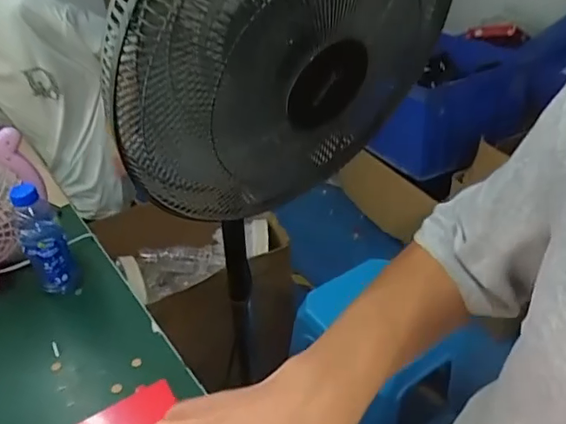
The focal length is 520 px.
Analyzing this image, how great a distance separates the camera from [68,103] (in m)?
1.366

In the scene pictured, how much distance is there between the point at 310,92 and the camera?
57.1cm

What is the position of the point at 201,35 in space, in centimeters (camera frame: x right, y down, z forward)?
(-9.1, -19.7, 57.3)

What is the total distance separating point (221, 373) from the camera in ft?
3.922

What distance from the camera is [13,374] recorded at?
2.579ft

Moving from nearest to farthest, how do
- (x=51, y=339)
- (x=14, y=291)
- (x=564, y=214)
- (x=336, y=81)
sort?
(x=564, y=214) → (x=336, y=81) → (x=51, y=339) → (x=14, y=291)

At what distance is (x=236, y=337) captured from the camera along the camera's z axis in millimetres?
1181

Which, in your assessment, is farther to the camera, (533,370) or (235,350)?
(235,350)

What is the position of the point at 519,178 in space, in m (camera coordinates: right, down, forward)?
(0.140, -0.020, 0.307)

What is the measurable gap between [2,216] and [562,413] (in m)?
0.863

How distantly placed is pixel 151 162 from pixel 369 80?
0.945 feet

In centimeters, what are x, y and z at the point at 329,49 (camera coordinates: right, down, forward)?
(4.7, -16.6, 52.9)

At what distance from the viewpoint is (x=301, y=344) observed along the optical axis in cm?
121.4

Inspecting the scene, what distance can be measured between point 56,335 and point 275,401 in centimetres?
67.4

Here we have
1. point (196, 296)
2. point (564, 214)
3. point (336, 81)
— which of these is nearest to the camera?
point (564, 214)

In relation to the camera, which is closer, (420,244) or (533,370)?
(533,370)

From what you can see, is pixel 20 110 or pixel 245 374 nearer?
pixel 245 374

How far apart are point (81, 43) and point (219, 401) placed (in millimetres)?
1271

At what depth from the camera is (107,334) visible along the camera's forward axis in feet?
2.742

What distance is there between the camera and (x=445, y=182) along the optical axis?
5.949 ft

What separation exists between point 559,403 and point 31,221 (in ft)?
2.745

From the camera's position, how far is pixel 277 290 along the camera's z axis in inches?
53.20

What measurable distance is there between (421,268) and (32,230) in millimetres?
696
